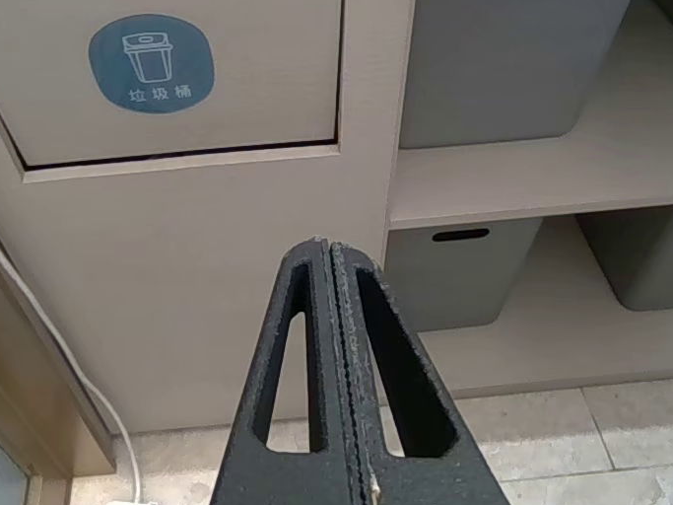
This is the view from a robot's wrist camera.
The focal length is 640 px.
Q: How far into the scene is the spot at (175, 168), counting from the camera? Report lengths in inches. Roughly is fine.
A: 23 inches
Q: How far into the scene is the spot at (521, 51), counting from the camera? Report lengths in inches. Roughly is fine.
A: 27 inches
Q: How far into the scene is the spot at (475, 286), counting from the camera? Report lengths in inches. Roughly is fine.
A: 40 inches
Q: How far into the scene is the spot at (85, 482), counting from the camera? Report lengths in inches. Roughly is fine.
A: 38 inches
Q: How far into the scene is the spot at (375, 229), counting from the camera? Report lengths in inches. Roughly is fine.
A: 27 inches
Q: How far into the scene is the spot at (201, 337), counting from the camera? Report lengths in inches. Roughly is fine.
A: 31 inches
